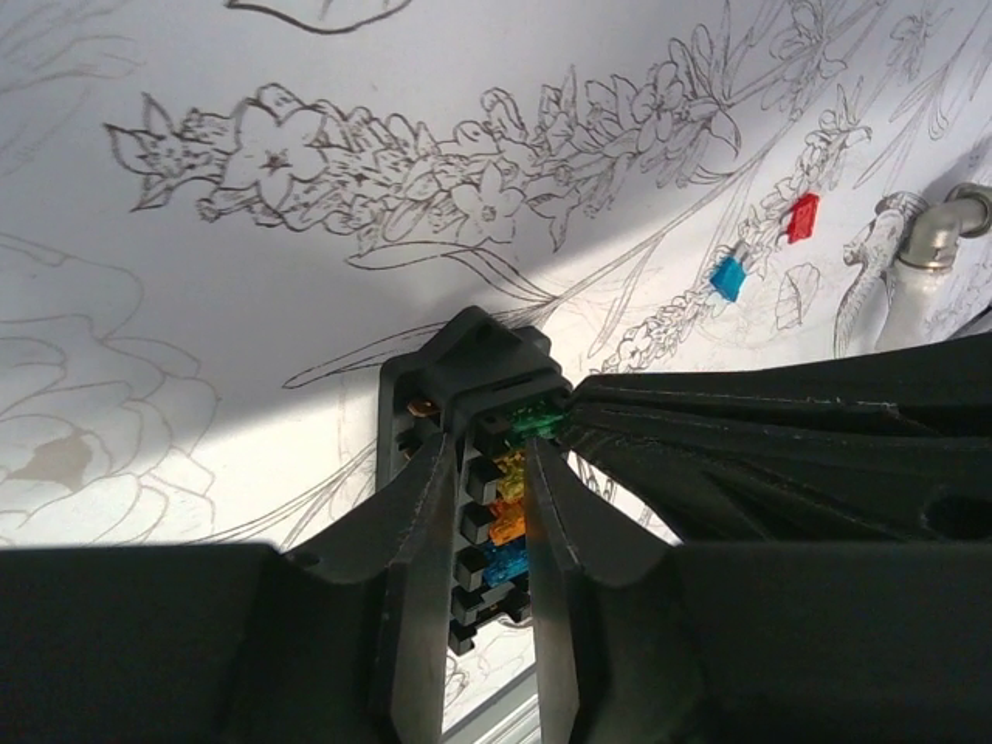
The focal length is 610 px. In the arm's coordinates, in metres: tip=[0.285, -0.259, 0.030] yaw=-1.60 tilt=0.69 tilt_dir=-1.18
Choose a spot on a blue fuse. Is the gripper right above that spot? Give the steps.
Blue fuse: pixel (507, 561)
Going straight down, the gripper lands at: (471, 447)
Error right in the image ≈ 0.006 m
Error up in the image ≈ -0.041 m
Image right, in the arm's axes = (cos(yaw), sin(yaw)) = (cos(-1.60), sin(-1.60)) = (-0.029, -1.000)
Image up, in the arm's axes = (-sin(yaw), cos(yaw)) = (1.000, -0.029)
Move = error right × image right + error up × image up = 0.006 × (-0.029, -1.000) + (-0.041) × (1.000, -0.029) = (-0.041, -0.005) m
Target = tip + move = (0.285, -0.259) + (-0.041, -0.005) = (0.244, -0.264) m
Length of the move = √((-0.041)² + (-0.005)²) = 0.041 m
Lined up (within 0.02 m)? 0.041 ≥ 0.02, so no
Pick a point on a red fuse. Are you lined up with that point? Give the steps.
Red fuse: pixel (803, 213)
Going straight down, the gripper lands at: (471, 447)
Error right in the image ≈ 0.181 m
Error up in the image ≈ 0.013 m
Image right, in the arm's axes = (cos(yaw), sin(yaw)) = (cos(-1.60), sin(-1.60)) = (-0.029, -1.000)
Image up, in the arm's axes = (-sin(yaw), cos(yaw)) = (1.000, -0.029)
Move = error right × image right + error up × image up = 0.181 × (-0.029, -1.000) + 0.013 × (1.000, -0.029) = (0.008, -0.181) m
Target = tip + move = (0.285, -0.259) + (0.008, -0.181) = (0.293, -0.440) m
Length of the move = √(0.008² + (-0.181)²) = 0.181 m
Lined up (within 0.02 m)? 0.181 ≥ 0.02, so no
